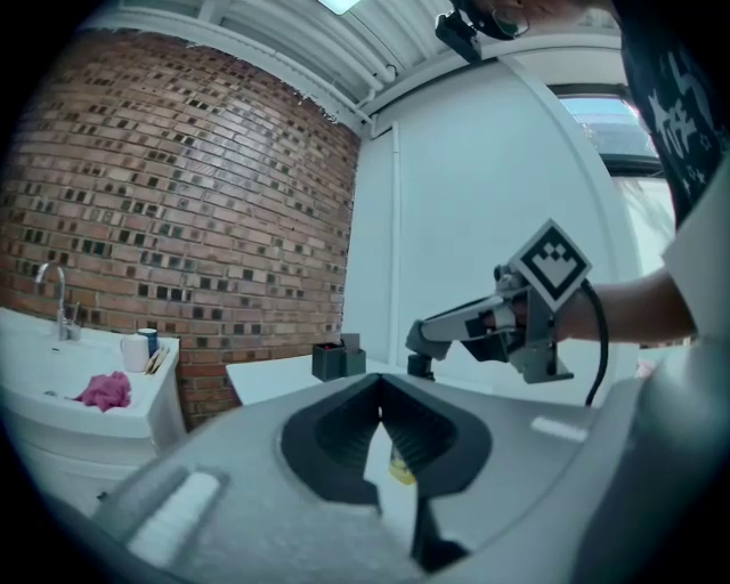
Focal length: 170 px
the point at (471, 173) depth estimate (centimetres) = 64.5
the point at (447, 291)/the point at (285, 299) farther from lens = point at (285, 299)
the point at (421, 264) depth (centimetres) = 76.5
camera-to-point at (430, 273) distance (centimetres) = 73.3
